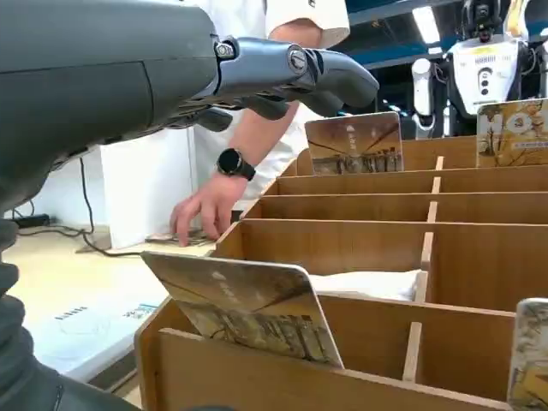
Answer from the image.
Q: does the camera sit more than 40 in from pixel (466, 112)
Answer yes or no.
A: yes
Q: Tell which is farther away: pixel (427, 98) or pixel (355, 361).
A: pixel (427, 98)
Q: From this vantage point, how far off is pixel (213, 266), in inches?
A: 3.8 in
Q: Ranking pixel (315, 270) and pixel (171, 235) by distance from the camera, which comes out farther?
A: pixel (171, 235)
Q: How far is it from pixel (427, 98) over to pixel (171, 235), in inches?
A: 61.1 in
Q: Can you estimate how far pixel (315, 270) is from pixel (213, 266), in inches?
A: 3.8 in
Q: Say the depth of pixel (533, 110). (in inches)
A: 6.3 in
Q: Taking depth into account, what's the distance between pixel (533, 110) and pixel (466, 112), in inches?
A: 72.2 in
